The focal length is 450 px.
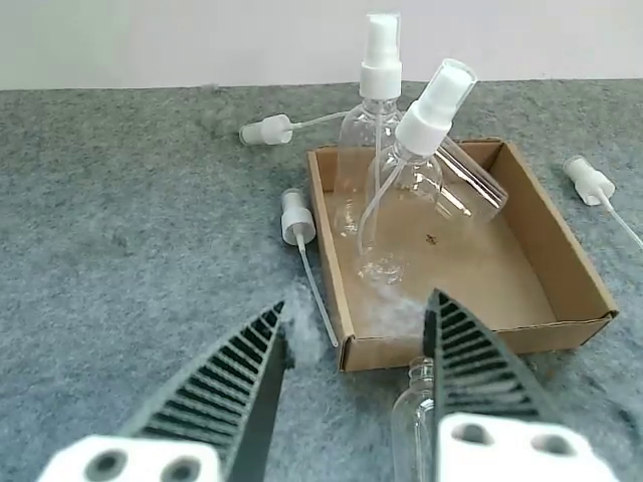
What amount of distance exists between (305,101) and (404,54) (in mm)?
107

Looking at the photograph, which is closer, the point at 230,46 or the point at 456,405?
the point at 456,405

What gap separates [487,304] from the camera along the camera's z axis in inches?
11.81

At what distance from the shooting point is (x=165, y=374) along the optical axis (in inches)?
10.17

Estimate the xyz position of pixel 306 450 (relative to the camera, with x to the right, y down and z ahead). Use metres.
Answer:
(-0.007, 0.111, 0.239)

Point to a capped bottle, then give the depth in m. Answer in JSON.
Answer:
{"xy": [374, 95], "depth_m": 0.264}

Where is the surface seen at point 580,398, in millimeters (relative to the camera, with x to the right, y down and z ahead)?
(152, 92, 265)

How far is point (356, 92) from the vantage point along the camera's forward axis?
449 mm

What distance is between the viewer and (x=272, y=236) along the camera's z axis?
0.327 m

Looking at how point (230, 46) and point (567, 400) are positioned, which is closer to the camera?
point (567, 400)

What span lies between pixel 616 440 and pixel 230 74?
0.411 meters

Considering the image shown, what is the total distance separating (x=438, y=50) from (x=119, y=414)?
40.8 centimetres

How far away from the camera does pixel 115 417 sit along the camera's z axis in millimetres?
244

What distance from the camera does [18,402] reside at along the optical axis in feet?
0.806

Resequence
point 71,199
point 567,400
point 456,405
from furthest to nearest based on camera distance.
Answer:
point 71,199
point 567,400
point 456,405

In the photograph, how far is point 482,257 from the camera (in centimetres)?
32.5

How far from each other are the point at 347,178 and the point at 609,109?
31.9cm

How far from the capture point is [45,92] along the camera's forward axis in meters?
0.421

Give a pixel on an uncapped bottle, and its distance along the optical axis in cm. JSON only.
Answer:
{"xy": [412, 427], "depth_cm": 25.0}

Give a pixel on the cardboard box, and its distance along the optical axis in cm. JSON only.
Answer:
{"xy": [563, 262], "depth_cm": 29.2}
